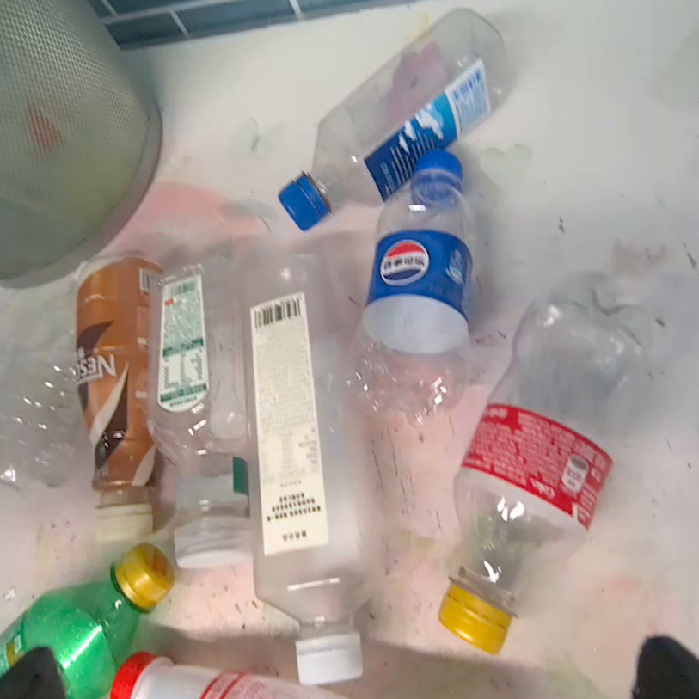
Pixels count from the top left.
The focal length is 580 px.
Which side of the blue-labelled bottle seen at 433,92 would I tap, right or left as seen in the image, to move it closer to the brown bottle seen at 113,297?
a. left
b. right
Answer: b.
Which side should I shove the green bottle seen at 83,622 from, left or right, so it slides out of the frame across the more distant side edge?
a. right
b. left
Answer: b.
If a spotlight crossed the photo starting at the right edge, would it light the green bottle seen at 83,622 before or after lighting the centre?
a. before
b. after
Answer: b.
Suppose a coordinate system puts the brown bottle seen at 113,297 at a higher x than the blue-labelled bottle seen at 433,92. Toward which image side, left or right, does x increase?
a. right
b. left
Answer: b.
